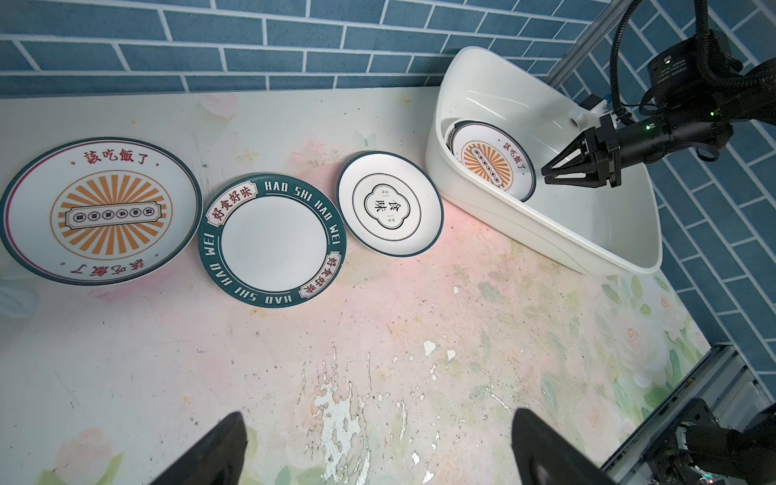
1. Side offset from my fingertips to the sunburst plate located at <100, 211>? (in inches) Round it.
13 inches to the left
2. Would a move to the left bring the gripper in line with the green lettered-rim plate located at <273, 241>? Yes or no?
yes
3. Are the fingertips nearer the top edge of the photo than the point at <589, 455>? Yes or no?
yes
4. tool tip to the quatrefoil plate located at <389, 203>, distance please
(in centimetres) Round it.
37 centimetres
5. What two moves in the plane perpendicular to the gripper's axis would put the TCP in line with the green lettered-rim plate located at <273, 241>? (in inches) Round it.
6 inches to the left, then 2 inches down
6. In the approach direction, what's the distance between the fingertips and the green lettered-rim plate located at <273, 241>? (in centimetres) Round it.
27 centimetres
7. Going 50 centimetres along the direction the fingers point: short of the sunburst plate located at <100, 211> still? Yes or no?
no
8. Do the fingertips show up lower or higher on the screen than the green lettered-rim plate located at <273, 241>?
lower
